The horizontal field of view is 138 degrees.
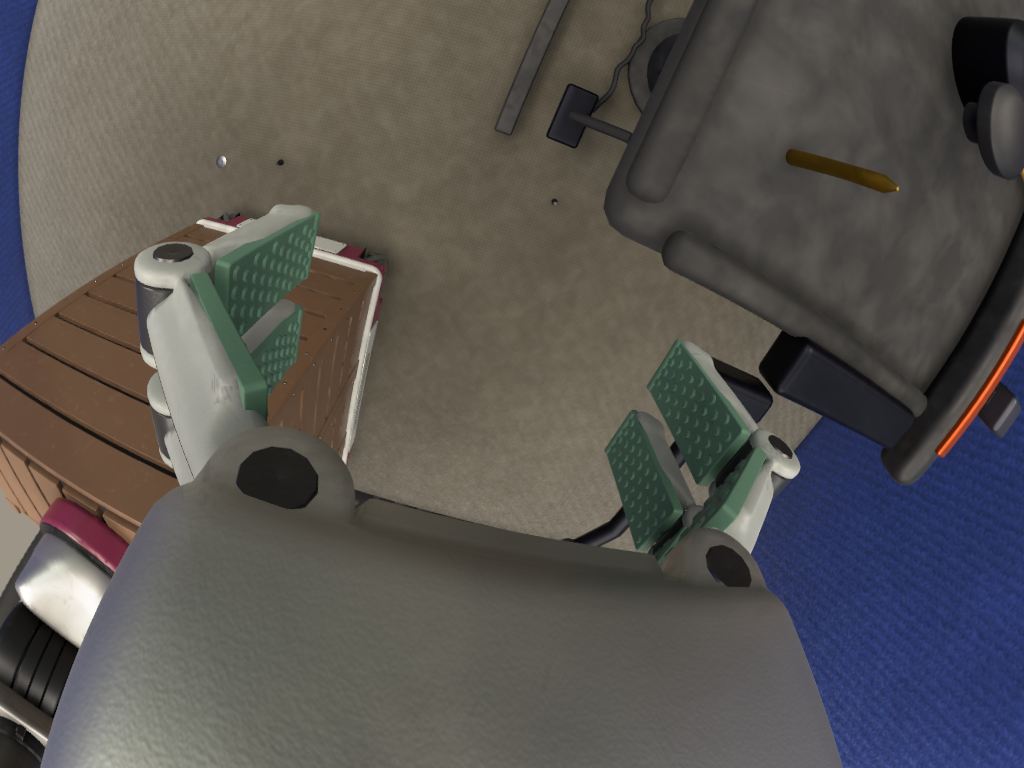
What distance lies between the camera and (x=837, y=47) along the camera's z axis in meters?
0.161

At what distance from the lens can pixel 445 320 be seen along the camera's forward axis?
1111 mm

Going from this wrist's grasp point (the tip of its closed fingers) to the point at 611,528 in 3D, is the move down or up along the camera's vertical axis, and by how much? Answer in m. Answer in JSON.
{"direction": "down", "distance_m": 0.142}

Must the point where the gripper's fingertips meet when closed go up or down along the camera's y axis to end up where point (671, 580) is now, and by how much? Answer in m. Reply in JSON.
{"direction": "down", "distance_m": 0.036}

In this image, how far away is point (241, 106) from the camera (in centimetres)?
75.4

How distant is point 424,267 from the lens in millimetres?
1027

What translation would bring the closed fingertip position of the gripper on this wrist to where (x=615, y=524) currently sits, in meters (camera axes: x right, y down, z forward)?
(0.102, 0.137, 0.232)

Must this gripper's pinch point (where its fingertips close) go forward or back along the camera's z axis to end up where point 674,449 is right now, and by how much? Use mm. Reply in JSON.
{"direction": "forward", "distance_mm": 182}

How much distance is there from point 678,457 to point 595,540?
11.9cm

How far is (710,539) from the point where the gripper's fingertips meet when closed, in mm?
90

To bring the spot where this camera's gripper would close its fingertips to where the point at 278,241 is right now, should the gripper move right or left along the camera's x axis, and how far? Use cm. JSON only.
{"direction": "left", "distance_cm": 4.4}

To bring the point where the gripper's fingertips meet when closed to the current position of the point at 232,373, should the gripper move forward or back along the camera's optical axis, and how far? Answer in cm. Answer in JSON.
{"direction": "back", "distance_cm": 8.3}

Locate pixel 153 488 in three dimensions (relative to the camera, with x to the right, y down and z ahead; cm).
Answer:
(-36.7, 10.7, 31.9)

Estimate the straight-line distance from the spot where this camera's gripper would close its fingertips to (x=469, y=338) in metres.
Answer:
1.025

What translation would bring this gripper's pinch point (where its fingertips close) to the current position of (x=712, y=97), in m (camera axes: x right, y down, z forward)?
(0.121, -0.149, 0.054)

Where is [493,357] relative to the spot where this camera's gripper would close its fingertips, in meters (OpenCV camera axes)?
(-0.042, -0.062, 1.047)

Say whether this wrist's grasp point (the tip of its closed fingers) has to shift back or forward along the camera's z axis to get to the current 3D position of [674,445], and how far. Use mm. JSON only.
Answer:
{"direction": "forward", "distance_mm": 183}

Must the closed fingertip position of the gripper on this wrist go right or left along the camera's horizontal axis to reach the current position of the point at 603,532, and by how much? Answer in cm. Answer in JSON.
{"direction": "right", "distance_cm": 9.3}
